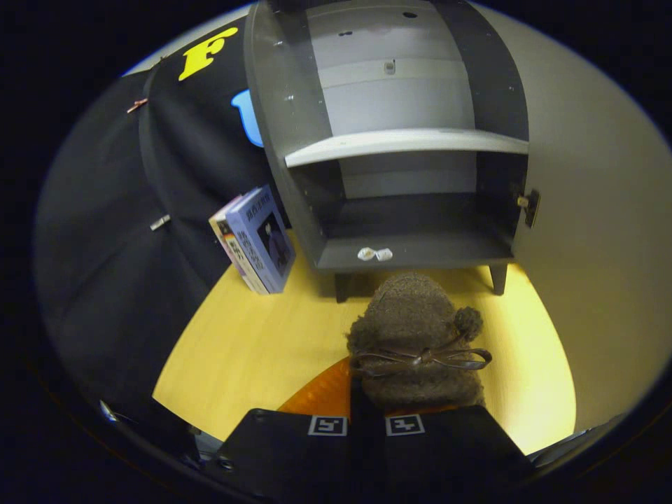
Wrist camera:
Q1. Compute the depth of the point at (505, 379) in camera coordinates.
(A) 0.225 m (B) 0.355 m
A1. A

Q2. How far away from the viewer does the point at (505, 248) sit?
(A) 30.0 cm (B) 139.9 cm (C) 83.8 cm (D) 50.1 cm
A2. A

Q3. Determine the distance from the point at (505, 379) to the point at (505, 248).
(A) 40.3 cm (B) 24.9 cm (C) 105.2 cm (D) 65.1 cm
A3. B

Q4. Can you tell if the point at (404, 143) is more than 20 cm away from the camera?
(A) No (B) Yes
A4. B

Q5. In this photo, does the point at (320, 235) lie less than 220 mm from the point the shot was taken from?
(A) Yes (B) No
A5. B

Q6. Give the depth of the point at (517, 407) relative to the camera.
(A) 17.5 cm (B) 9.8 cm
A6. A

